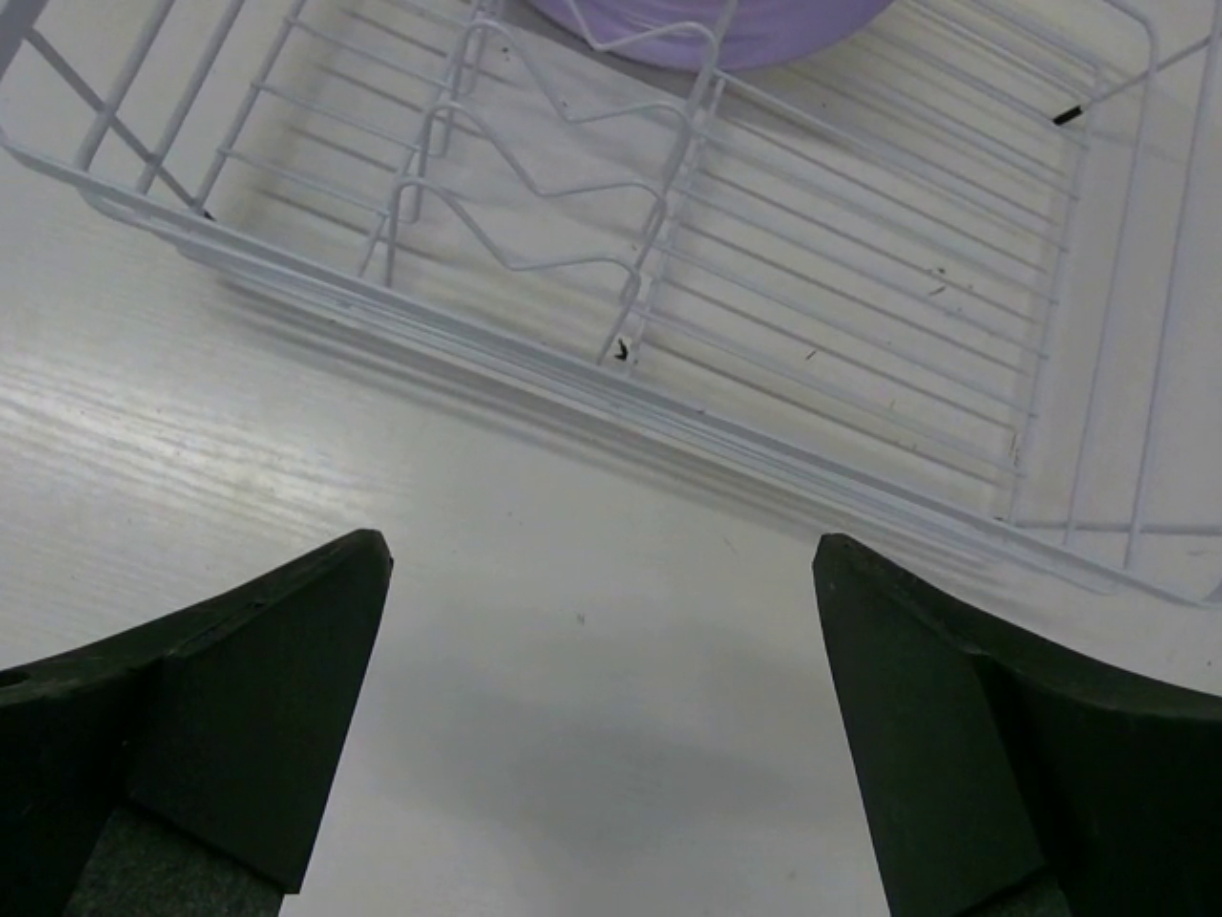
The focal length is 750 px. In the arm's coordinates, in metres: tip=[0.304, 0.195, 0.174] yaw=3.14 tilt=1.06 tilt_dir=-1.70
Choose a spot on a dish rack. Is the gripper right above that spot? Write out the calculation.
Dish rack: at (888, 276)
Where the gripper would land: (531, 566)
Offset right in the picture ≈ 0.171 m
Offset up in the picture ≈ 0.142 m
Picture right, in the arm's axes = (cos(yaw), sin(yaw)) = (cos(3.14), sin(3.14)) = (-1.000, 0.002)
Picture up, in the arm's axes = (-sin(yaw), cos(yaw)) = (-0.002, -1.000)
Move = offset right * picture right + offset up * picture up = 0.171 * (-1.000, 0.002) + 0.142 * (-0.002, -1.000) = (-0.171, -0.142) m
New position = tip + move = (0.304, 0.195) + (-0.171, -0.142) = (0.133, 0.053) m
Distance to move = sqrt((-0.171)^2 + (-0.142)^2) = 0.222 m
Lined up (within 0.02 m)? 0.222 >= 0.02, so no
